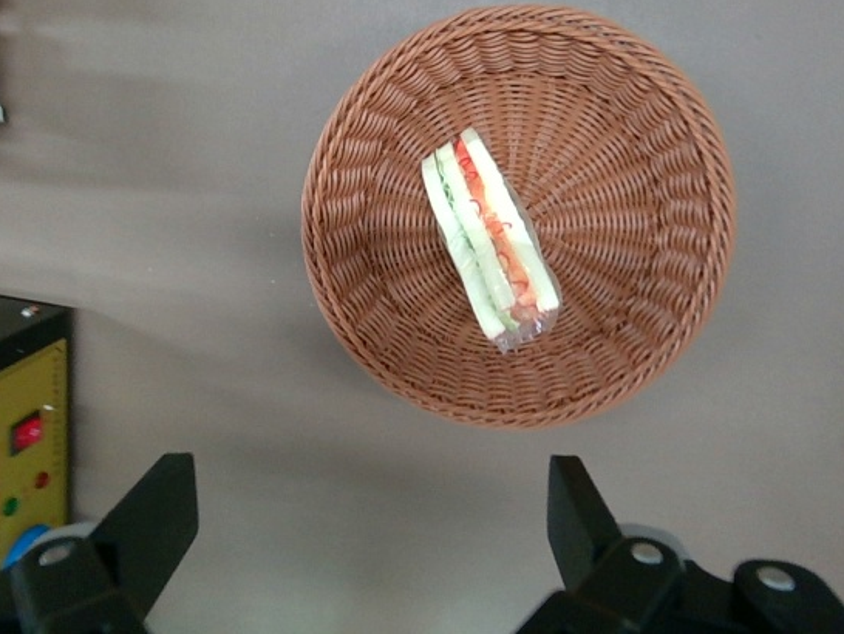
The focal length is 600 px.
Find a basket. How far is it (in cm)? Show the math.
Pixel: (636, 187)
Opposite edges: (302, 216), (733, 216)
Apparent size = 733 - 302 = 431 px
Physical size ~ 29.1 cm
Distance = focal length * physical size / apparent size = 600 * 29.1 / 431 = 40.5 cm
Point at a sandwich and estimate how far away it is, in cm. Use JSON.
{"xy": [489, 243], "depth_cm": 37.2}
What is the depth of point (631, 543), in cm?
10.7
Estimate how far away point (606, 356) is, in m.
0.45
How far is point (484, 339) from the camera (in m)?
0.47
